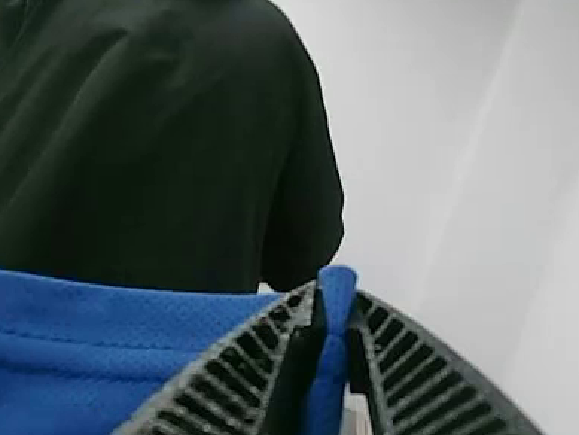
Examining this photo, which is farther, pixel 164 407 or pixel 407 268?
pixel 407 268

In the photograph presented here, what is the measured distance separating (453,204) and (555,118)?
10.82 inches

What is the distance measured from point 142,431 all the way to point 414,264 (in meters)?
1.397

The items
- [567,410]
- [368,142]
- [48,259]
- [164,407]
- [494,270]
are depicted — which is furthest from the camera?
[368,142]

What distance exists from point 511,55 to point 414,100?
227mm

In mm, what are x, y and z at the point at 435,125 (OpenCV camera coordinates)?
(322, -203, 1473)

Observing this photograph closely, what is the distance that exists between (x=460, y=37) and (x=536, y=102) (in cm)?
23.4

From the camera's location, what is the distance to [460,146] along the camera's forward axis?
1465 mm

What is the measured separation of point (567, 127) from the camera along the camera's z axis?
1.311 meters

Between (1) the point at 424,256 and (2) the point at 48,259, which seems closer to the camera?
(2) the point at 48,259

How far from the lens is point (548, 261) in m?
1.271

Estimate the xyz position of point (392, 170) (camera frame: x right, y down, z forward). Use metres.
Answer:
(0.226, -0.104, 1.477)

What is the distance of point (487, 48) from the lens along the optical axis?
4.822ft

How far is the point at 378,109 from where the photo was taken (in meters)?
1.487

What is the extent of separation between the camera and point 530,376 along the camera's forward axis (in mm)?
1167

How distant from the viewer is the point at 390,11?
1494 millimetres

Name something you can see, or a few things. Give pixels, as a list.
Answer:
- shirt [66, 331]

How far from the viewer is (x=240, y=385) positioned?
108 mm
